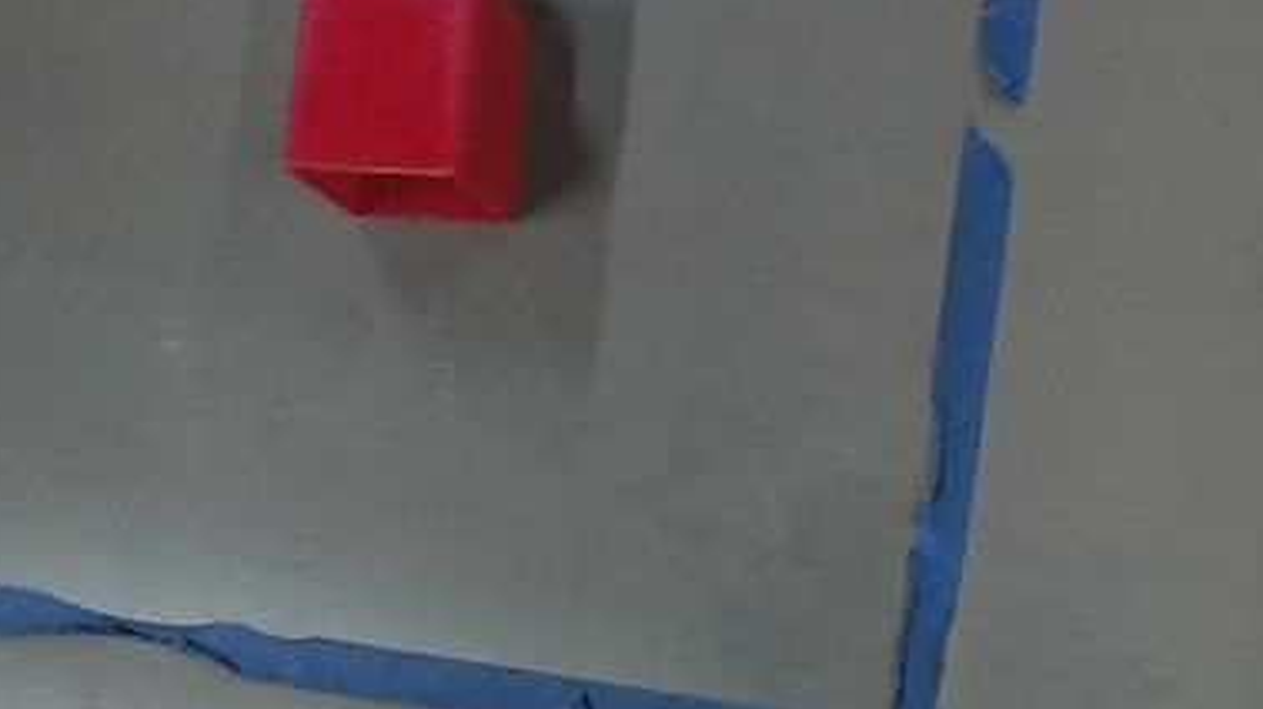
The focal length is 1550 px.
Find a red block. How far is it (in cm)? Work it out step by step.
Position in the image: (415, 45)
Endpoints: (300, 34), (526, 50)
Size in the image = √((526 - 300)² + (50 - 34)²) = 227 px
Physical size ≈ 4.0 cm
Depth = focal length × physical size / size in the image = 1550 × 4.0 / 227 = 27.3 cm
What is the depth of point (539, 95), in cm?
29.1
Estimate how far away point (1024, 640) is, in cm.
27.1
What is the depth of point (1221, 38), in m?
0.274
